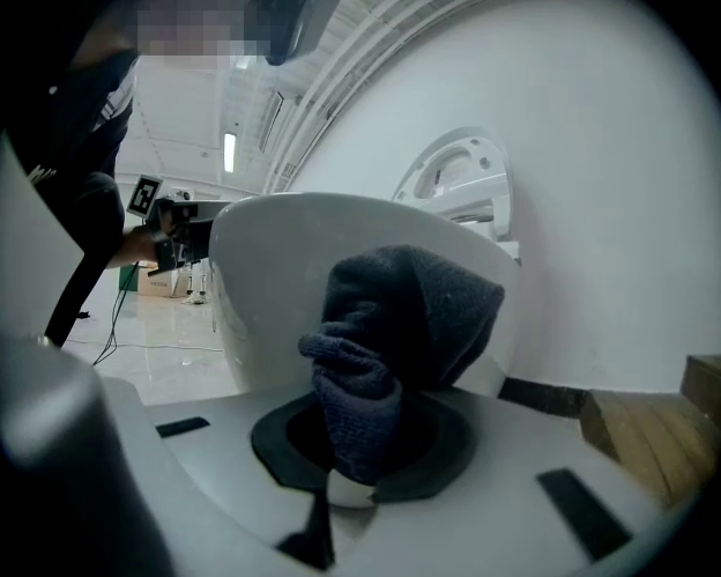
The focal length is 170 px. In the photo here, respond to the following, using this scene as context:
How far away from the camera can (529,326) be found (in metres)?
0.375

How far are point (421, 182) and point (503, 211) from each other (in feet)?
1.162

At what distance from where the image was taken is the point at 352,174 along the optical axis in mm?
1190

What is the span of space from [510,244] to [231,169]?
4.068 meters

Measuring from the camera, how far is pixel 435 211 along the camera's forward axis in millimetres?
428

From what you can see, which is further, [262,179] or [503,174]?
[262,179]

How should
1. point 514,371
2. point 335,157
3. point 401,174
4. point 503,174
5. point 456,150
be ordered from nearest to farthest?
point 503,174 → point 514,371 → point 456,150 → point 401,174 → point 335,157

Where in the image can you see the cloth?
[392,332]

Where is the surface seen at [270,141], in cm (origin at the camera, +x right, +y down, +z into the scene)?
(-135.5, -216.1, 197.7)

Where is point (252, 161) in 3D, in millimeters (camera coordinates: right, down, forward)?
(-1916, -2207, 2388)

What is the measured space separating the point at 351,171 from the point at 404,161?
0.563m

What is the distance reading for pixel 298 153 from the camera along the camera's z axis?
222.0 centimetres

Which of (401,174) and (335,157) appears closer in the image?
(401,174)

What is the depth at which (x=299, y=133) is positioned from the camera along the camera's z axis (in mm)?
1802

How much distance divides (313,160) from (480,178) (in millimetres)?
2442

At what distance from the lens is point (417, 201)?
470 millimetres

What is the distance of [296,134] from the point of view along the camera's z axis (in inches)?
73.21

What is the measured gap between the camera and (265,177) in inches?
112.79

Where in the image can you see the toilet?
(265, 286)
